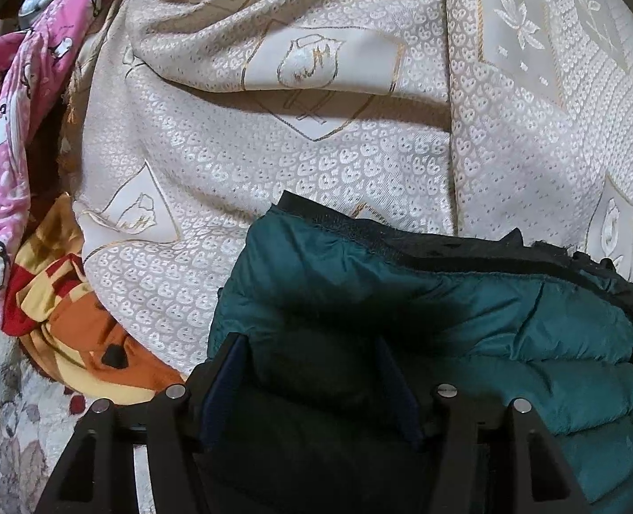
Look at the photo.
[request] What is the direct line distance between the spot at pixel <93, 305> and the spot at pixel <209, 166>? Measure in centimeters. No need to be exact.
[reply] 15 cm
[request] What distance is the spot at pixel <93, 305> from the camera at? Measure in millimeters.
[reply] 164 mm
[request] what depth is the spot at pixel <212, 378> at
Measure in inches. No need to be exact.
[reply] 3 in
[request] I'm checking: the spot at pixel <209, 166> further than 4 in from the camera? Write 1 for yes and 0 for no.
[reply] 1
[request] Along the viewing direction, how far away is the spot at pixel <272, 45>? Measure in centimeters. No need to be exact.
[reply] 17 cm
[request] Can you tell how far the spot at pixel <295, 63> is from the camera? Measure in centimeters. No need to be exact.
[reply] 17 cm
